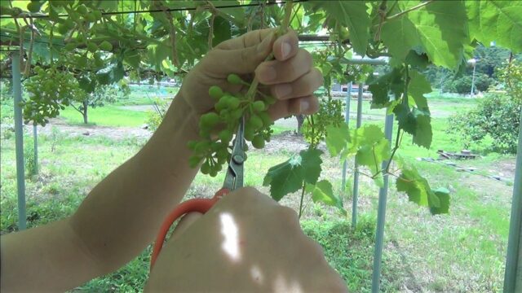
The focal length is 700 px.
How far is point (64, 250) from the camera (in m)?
0.906
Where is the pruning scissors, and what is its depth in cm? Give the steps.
Position in the image: (207, 203)
Endpoints: (150, 267), (243, 117)
Apparent span = sqrt((243 - 150)^2 + (267 - 117)^2) = 176 px
Actual span: about 17.8 cm
Depth = focal length * actual span / apparent span = 700 * 17.8 / 176 = 70.8 cm
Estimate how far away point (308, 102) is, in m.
0.807
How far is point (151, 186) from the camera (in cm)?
91.0
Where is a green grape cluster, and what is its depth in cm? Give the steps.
Position in the image: (228, 125)
Endpoints: (193, 167), (259, 92)
Apparent span = sqrt((259 - 193)^2 + (167 - 92)^2) = 100 px
Actual span: about 9.5 cm
Depth = focal length * actual span / apparent span = 700 * 9.5 / 100 = 66.5 cm
